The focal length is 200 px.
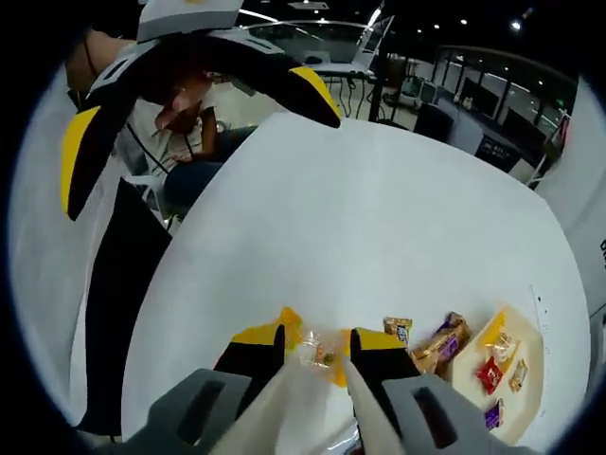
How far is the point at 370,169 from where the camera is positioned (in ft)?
1.044

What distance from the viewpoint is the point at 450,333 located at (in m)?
0.144

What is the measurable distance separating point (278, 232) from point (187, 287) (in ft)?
0.402

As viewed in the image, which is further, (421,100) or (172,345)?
(421,100)

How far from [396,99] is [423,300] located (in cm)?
313.1

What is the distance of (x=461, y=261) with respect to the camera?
214 millimetres

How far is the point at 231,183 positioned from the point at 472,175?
530mm

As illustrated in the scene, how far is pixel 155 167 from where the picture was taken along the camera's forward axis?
59.0cm

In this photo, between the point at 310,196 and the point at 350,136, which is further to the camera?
the point at 350,136

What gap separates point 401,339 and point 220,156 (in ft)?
2.799

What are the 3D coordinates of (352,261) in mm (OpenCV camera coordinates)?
(40, 27, 209)

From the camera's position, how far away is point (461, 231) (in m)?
0.246

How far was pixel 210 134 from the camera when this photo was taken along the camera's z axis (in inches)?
27.67

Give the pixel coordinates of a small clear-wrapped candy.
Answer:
(311, 353)

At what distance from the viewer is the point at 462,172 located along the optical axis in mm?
365

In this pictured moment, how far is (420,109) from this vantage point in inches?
75.86

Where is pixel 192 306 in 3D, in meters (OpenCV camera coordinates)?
(-0.123, 0.071, 0.165)

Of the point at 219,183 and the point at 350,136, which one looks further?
the point at 350,136
